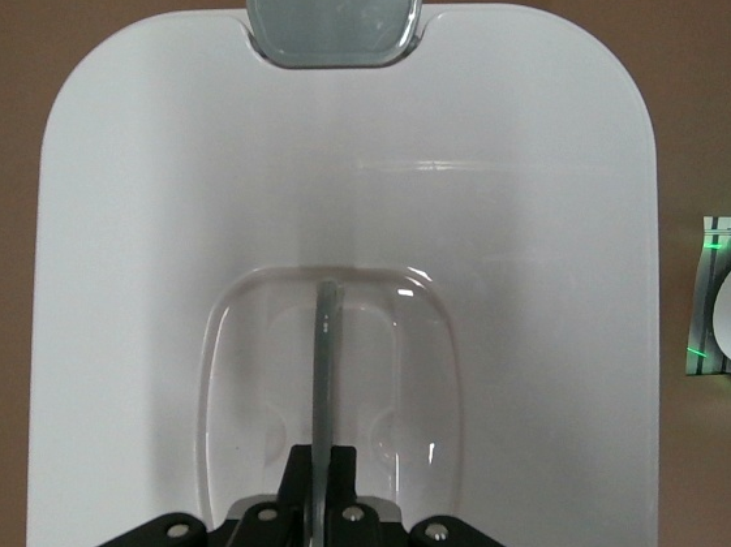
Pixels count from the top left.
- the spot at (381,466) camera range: 0.192 meters
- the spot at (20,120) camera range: 0.410 meters
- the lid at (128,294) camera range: 0.190 meters
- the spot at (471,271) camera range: 0.192 meters
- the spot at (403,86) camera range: 0.185 meters
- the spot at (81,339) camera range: 0.184 meters
